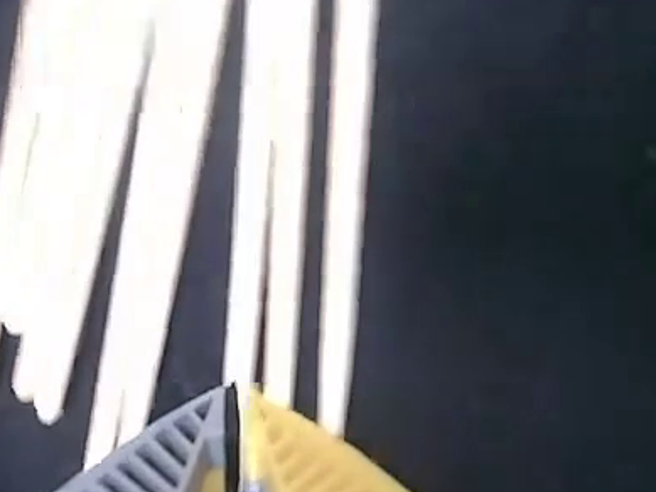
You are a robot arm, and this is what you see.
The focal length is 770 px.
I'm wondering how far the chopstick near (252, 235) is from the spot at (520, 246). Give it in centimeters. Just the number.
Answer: 5.8
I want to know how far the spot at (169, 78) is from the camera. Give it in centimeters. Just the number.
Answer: 15.6
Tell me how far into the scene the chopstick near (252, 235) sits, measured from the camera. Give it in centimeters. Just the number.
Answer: 16.4
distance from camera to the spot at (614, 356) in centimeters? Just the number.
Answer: 17.7
